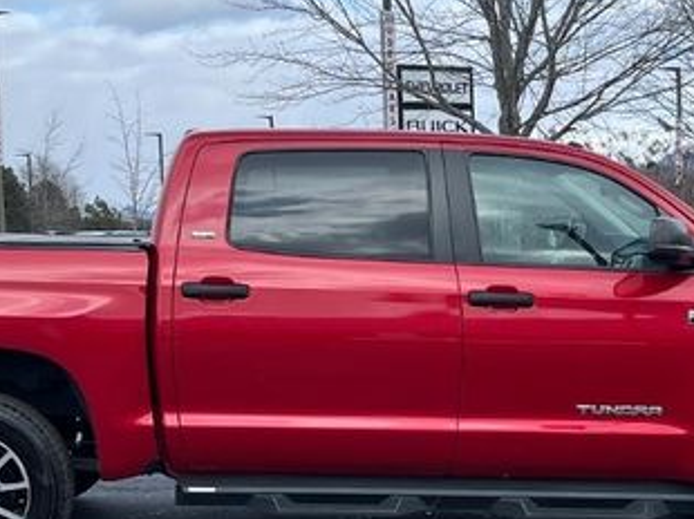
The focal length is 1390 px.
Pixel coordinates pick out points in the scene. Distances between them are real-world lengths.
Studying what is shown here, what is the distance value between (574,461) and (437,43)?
8.22 metres

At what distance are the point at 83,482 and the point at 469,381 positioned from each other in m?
2.31

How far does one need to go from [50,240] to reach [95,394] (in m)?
0.72

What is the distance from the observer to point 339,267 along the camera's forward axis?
6.07m

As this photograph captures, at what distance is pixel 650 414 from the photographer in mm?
6021

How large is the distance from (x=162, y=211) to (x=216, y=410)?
0.94 meters

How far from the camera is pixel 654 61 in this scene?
13.5 m

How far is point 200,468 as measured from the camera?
20.2 feet

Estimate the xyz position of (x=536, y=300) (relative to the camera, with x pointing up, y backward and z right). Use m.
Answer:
(-0.18, -5.99, 0.82)

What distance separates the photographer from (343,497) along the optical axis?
20.1ft

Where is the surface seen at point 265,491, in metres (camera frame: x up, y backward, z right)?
(-1.03, -6.13, -0.36)

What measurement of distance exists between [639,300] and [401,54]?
796 cm

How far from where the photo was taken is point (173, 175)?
633cm

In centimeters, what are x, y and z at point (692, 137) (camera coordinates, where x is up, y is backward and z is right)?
(145, -1655, 411)

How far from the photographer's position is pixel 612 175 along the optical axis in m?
6.30

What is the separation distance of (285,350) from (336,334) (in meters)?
0.23

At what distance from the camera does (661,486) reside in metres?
6.15

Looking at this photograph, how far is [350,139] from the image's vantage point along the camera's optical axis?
6.36 m
